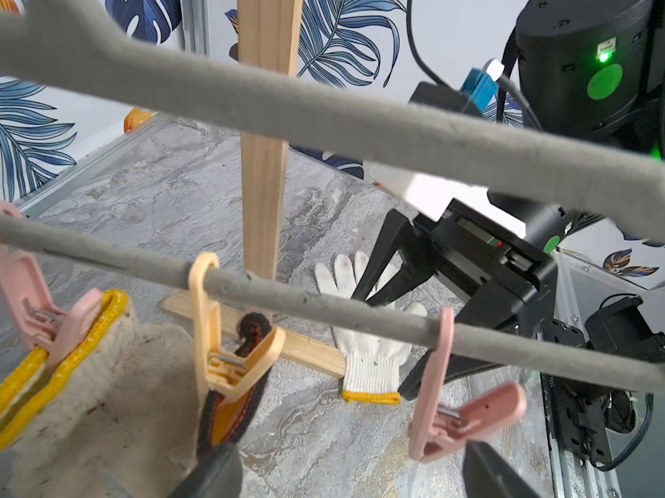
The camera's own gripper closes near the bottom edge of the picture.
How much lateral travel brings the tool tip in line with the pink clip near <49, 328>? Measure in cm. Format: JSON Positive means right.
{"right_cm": -13.7}
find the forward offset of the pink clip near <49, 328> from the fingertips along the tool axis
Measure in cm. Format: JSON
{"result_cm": 6.1}
